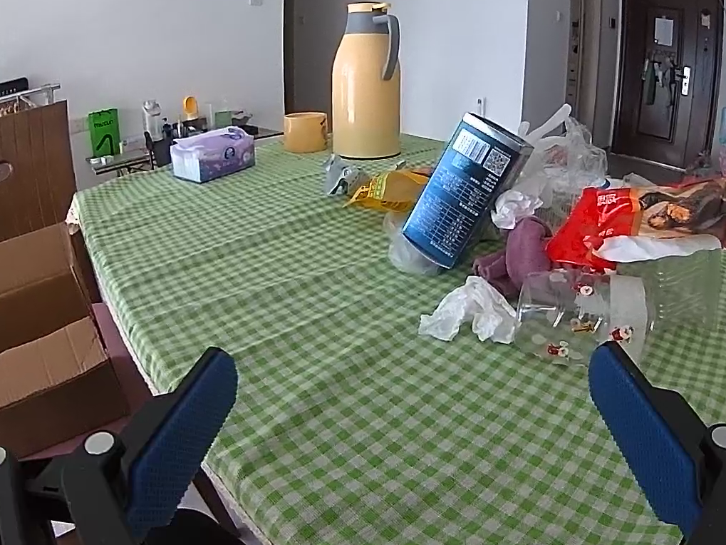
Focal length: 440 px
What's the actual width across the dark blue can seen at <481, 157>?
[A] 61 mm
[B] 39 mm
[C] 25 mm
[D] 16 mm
[A]
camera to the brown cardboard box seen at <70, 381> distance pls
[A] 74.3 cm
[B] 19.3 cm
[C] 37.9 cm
[C]
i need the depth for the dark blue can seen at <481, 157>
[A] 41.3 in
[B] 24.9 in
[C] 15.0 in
[C]
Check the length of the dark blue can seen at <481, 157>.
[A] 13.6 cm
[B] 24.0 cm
[A]
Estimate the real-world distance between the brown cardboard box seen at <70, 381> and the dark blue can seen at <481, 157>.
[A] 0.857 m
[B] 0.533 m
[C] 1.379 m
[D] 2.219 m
[B]
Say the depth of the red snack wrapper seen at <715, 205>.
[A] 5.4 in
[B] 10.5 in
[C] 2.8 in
[B]
